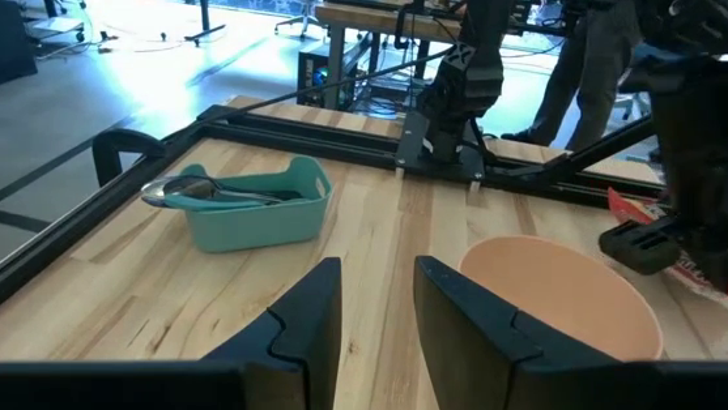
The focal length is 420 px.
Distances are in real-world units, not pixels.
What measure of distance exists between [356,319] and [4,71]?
3775 millimetres

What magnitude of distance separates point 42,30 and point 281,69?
2.11 metres

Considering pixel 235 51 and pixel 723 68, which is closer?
pixel 723 68

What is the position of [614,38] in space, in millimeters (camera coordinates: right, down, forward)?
(946, -629, 1622)

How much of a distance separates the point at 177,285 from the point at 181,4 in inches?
209.02

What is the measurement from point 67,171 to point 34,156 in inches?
11.28

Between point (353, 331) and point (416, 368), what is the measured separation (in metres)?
0.06

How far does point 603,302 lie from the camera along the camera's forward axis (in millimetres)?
373

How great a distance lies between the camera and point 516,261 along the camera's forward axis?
415mm

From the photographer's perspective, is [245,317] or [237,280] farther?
[237,280]

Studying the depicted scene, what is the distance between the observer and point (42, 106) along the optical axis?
2.67 m

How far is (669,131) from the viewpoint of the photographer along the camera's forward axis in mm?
339

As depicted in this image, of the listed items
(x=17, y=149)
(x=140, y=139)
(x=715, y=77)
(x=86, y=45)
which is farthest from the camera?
(x=86, y=45)

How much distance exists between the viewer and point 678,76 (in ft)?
1.07

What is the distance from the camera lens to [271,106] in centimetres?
76.9

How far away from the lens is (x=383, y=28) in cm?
172.5

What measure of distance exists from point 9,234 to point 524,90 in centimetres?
356.8

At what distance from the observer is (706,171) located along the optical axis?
333mm

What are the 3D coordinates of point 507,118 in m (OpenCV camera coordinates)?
(1.001, -0.608, 2.994)

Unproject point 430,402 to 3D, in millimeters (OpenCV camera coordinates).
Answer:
(51, 151, 325)

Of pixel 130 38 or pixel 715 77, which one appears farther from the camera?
pixel 130 38

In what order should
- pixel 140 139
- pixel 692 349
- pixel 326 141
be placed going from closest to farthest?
1. pixel 692 349
2. pixel 140 139
3. pixel 326 141

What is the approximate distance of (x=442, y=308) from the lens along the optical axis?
8.5cm
